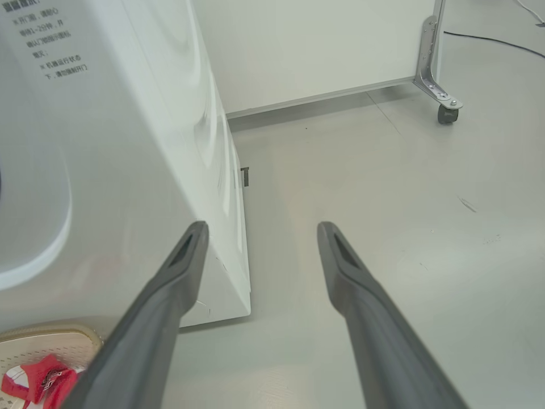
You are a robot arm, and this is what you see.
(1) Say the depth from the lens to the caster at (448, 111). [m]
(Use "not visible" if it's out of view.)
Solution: 0.736 m, roughly.
